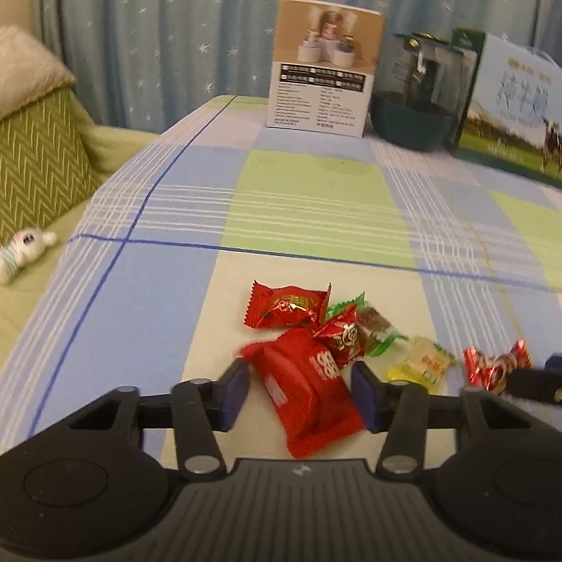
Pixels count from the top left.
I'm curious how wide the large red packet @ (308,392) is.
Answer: About 3.4 cm.
